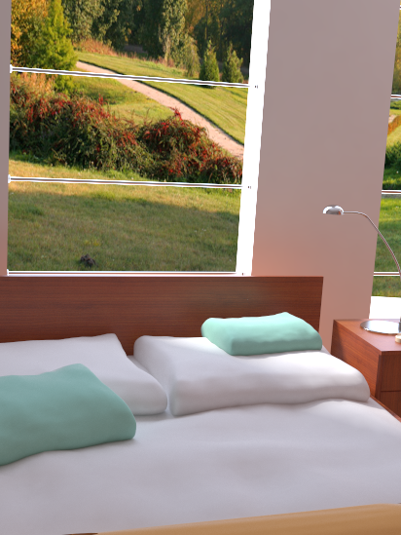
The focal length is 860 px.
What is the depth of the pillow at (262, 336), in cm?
279.3
